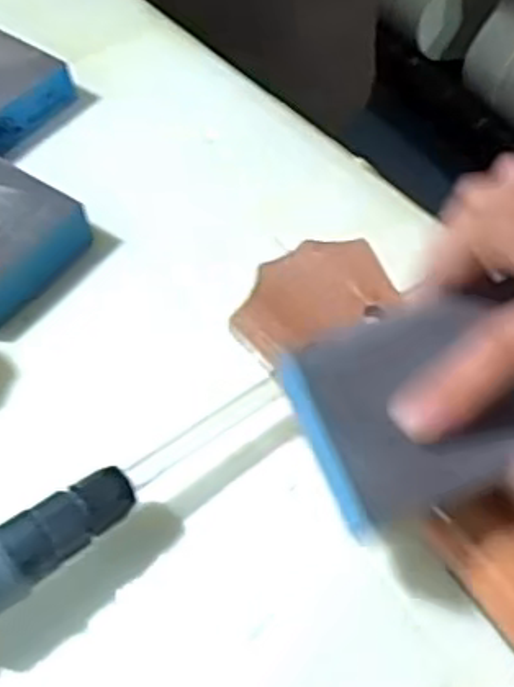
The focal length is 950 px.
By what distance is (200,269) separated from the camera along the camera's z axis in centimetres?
45.4

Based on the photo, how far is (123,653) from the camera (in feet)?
1.136

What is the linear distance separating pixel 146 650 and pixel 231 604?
3.3 centimetres

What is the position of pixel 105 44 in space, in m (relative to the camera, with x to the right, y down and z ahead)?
(-0.087, -0.173, 0.550)

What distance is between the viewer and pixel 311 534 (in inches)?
14.27

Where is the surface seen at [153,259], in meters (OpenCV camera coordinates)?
(-0.048, -0.041, 0.455)

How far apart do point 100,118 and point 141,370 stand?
0.163 m

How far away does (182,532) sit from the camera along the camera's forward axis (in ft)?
1.213

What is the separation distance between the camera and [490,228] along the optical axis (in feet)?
1.094

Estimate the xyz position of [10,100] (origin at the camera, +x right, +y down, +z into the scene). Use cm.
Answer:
(-12.4, -12.4, 48.9)

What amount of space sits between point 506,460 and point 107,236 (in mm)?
226

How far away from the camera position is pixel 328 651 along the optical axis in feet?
1.112

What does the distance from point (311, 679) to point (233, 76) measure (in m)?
0.331

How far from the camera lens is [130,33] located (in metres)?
0.558

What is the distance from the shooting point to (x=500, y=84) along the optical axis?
1.288 m

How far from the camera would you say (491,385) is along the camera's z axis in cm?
31.6
